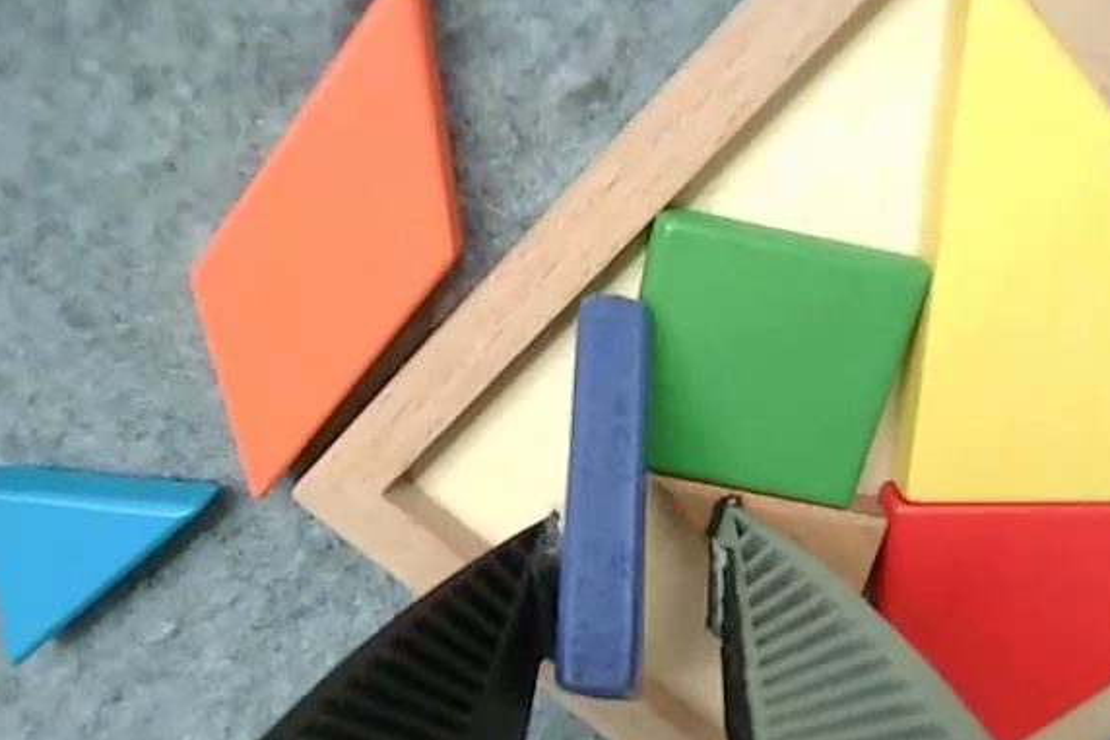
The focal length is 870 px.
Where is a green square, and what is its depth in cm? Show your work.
Location: (781, 327)
Edge pixels: (742, 487), (794, 234)
Size in the image = sqrt((794 - 742)^2 + (487 - 234)^2) = 258 px
Physical size: about 3.5 cm
Distance from the camera = focal length * physical size / size in the image = 870 * 3.5 / 258 = 11.8 cm
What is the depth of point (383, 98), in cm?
10.5
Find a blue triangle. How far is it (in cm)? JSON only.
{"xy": [70, 531], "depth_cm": 13.1}
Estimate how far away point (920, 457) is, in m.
0.121
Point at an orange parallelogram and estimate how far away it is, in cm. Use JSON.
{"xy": [342, 232], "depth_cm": 11.2}
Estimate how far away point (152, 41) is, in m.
0.112
